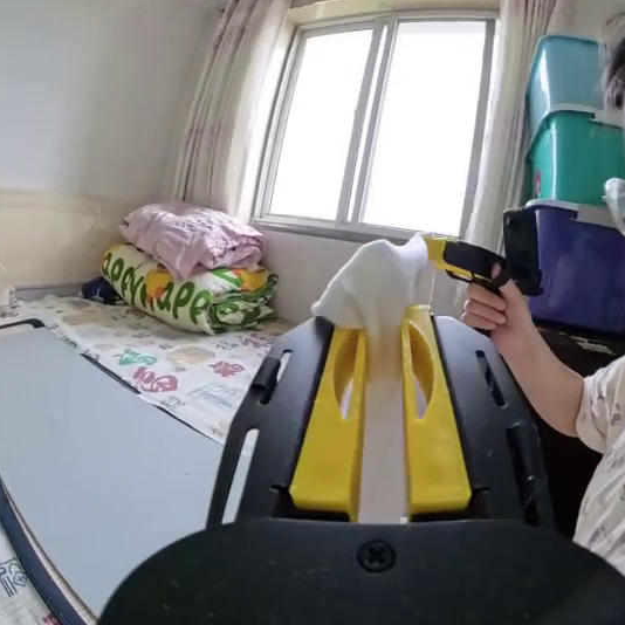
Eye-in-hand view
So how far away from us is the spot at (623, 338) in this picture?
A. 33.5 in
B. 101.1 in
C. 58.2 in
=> A
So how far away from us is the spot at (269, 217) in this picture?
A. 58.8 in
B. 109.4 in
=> B
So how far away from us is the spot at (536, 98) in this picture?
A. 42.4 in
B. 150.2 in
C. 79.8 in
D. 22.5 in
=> A
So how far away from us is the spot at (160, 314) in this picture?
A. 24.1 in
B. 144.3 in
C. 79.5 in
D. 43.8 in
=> C
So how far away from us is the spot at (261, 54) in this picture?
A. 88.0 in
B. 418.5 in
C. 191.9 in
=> A
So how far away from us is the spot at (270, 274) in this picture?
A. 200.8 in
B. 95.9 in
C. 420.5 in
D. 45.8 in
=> B
